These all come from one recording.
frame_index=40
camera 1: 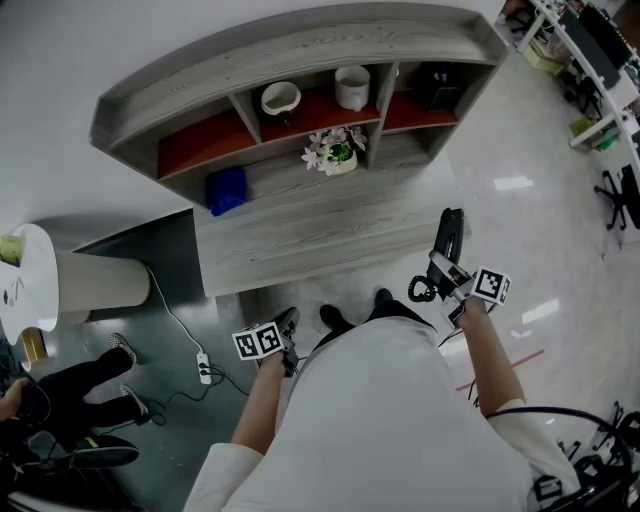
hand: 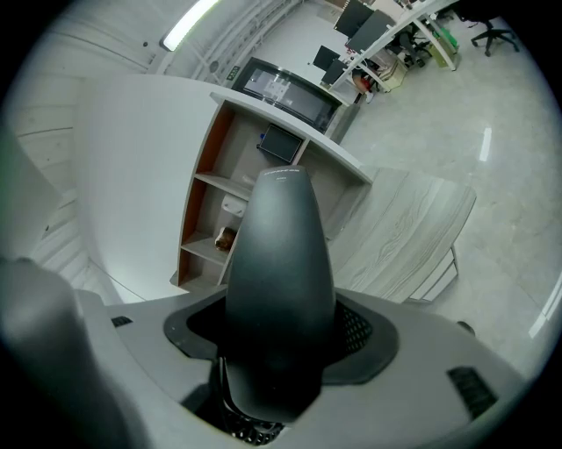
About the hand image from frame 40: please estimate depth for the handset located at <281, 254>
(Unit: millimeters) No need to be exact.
77
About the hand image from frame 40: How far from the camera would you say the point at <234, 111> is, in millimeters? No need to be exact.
372
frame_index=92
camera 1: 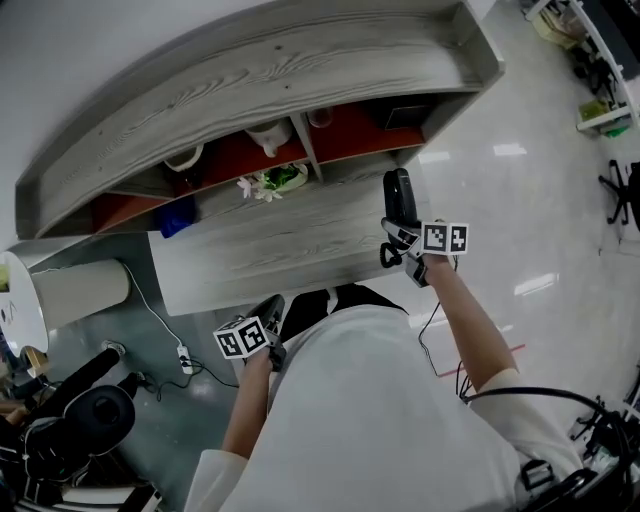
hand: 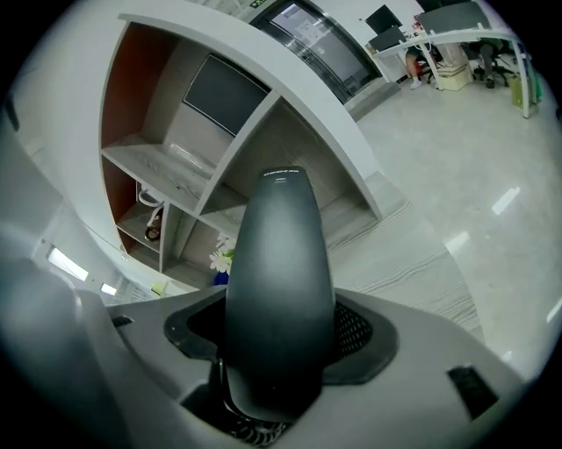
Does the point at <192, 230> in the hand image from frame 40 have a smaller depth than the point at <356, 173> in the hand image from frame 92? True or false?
False.
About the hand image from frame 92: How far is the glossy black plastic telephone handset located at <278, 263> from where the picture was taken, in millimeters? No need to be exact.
74
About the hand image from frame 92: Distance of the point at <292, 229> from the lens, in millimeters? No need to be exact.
86
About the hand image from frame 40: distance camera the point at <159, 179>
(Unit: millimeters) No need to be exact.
495
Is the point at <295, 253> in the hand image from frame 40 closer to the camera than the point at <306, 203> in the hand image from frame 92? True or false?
True.
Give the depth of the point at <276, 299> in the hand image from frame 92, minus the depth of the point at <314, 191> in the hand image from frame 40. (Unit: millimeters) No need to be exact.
-487
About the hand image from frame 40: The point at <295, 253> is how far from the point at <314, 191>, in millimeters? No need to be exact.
521
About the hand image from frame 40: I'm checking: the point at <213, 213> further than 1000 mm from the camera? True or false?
False.
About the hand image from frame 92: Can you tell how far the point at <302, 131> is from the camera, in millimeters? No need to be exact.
248
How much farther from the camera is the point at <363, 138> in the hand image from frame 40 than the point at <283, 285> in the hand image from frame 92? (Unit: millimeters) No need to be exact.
1573
